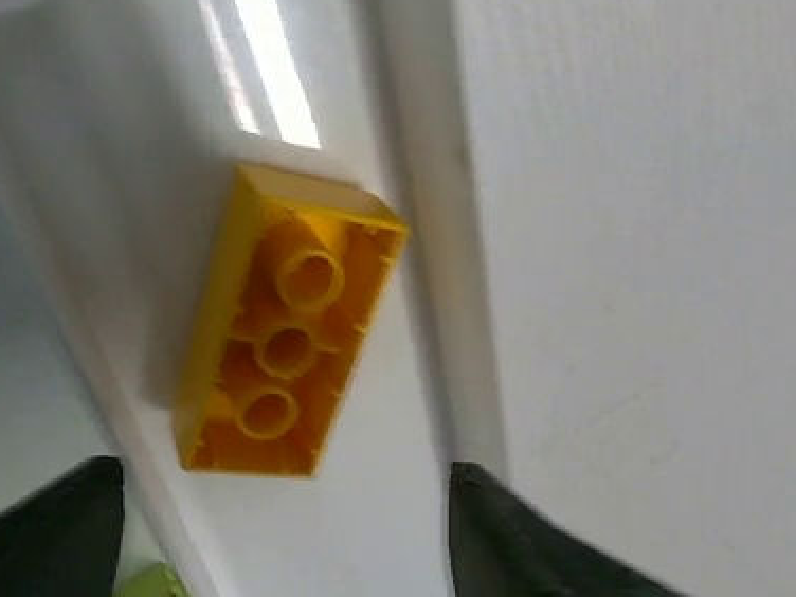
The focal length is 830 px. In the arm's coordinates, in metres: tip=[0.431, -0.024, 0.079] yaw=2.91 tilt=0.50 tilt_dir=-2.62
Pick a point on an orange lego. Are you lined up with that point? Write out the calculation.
Orange lego: at (308, 250)
Where the gripper would land: (229, 387)
Gap right in the picture ≈ 0.015 m
Gap up in the picture ≈ 0.031 m
Picture right, in the arm's axes = (cos(yaw), sin(yaw)) = (cos(2.91), sin(2.91)) = (-0.973, 0.230)
Picture up, in the arm's axes = (-sin(yaw), cos(yaw)) = (-0.230, -0.973)
Move = gap right * picture right + gap up * picture up = 0.015 * (-0.973, 0.230) + 0.031 * (-0.230, -0.973) = (-0.022, -0.027) m
Target = tip + move = (0.431, -0.024) + (-0.022, -0.027) = (0.409, -0.051) m
Distance to move = sqrt((-0.022)^2 + (-0.027)^2) = 0.035 m
Lined up (within 0.02 m)? 0.035 >= 0.02, so no
